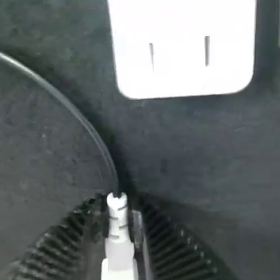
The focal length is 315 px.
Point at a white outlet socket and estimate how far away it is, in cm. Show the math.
Pixel: (185, 48)
Opposite edges: (113, 50), (253, 50)
Apparent size = 253 − 113 = 140 px
Real size ≈ 4.1 cm
Depth = focal length × real size ÷ apparent size = 315 × 4.1 ÷ 140 = 9.2 cm
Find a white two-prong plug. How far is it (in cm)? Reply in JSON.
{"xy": [119, 253], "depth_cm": 13.0}
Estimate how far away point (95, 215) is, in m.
0.12
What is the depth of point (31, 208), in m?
0.14
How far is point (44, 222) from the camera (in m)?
0.15
